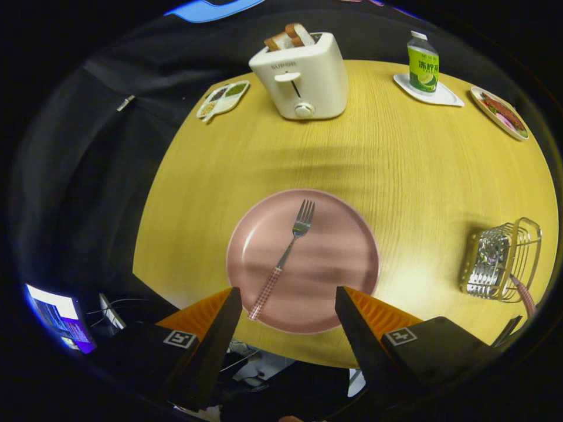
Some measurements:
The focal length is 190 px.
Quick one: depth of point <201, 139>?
43.5 centimetres
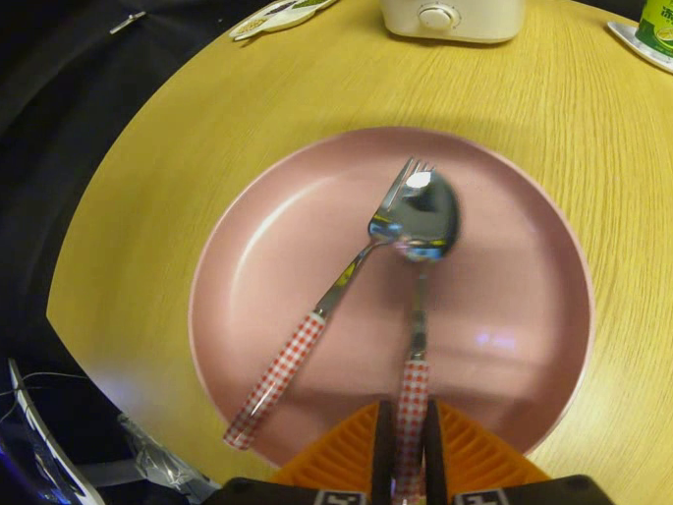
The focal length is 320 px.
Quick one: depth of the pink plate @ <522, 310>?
13.1 centimetres
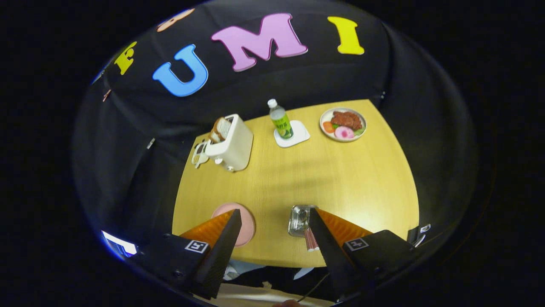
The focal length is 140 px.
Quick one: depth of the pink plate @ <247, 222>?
44.9 centimetres
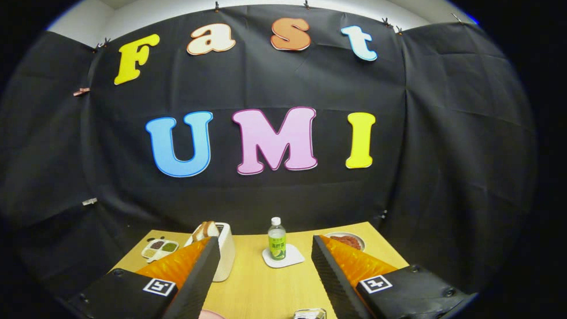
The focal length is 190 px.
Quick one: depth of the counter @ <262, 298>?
41.3 centimetres
